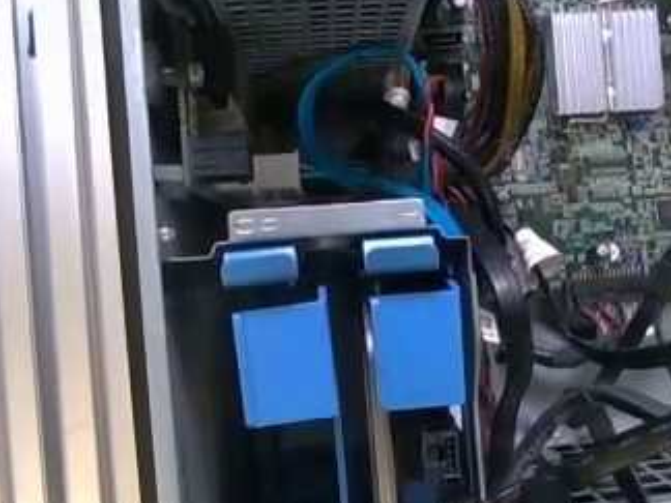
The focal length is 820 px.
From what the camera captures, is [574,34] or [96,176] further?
[96,176]

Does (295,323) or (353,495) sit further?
(353,495)

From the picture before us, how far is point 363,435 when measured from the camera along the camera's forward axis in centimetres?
19.9

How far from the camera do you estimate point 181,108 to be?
0.199 metres

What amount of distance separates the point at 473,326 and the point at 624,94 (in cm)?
17.2

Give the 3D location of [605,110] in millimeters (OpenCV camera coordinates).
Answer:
(107, -56, 316)

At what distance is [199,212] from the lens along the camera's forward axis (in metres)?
0.207

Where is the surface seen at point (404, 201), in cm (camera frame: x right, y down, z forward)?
(1.6, -1.1, 18.6)

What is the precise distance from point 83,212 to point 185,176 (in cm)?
15.9

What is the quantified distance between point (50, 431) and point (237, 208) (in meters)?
0.163

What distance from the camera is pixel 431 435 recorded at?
18.9cm

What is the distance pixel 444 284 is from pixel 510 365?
1.86 inches

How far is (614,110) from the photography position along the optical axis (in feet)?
1.036

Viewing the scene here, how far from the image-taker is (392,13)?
0.210m

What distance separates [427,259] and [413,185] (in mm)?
61

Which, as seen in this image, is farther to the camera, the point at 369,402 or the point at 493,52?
the point at 493,52

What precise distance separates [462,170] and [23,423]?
0.209 m

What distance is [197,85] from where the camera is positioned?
8.06 inches

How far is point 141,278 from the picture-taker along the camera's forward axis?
6.75 inches

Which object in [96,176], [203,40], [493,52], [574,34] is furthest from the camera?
[96,176]

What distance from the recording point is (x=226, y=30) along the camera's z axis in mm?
212

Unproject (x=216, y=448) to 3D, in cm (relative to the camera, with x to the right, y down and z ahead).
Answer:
(-3.3, 5.5, 23.0)

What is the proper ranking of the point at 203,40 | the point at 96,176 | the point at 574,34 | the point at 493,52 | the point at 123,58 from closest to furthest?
the point at 123,58
the point at 203,40
the point at 493,52
the point at 574,34
the point at 96,176
